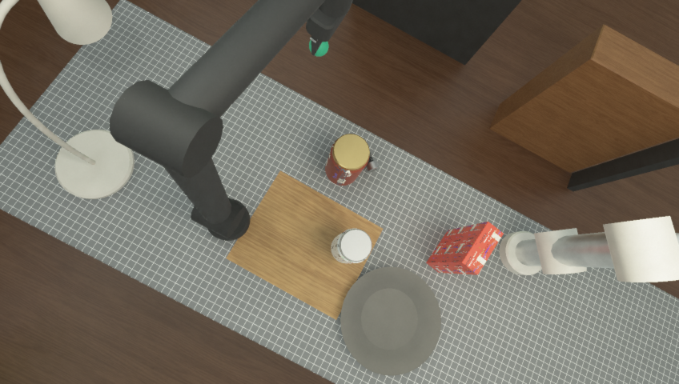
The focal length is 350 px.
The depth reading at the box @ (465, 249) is 0.692 m.
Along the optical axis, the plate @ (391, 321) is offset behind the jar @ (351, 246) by 0.117 m.
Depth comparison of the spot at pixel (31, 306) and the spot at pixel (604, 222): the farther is the spot at pixel (604, 222).
